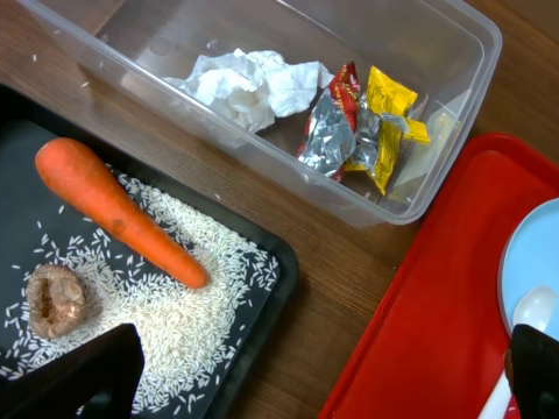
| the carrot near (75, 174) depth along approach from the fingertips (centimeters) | 17.6 |
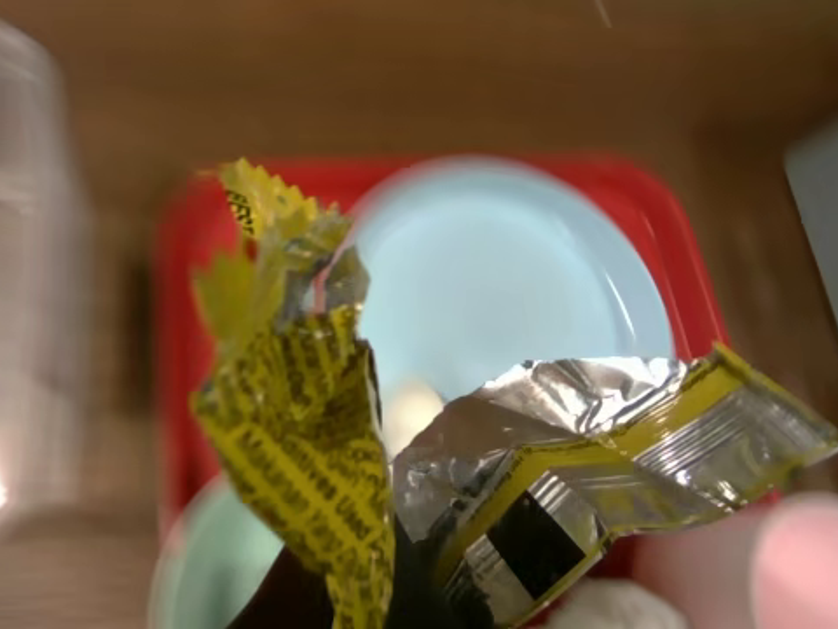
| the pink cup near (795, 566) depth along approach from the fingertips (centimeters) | 7.4 |
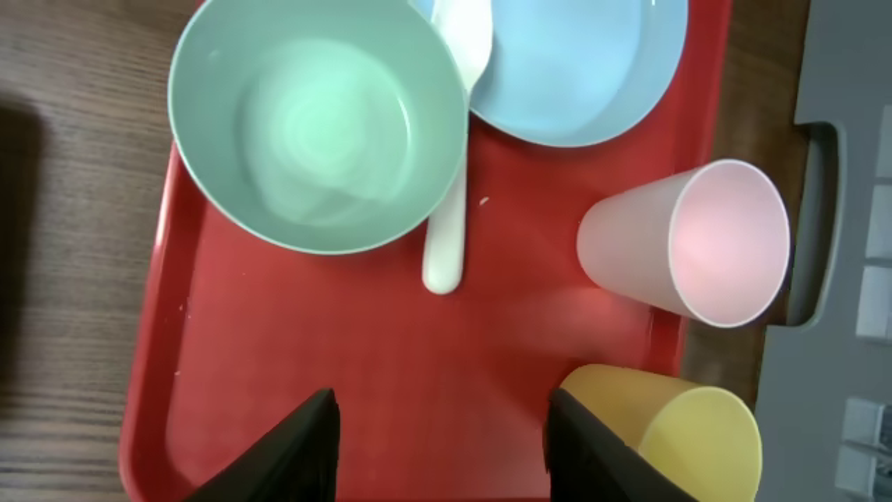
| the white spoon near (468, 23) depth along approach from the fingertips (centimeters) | 17.6 |
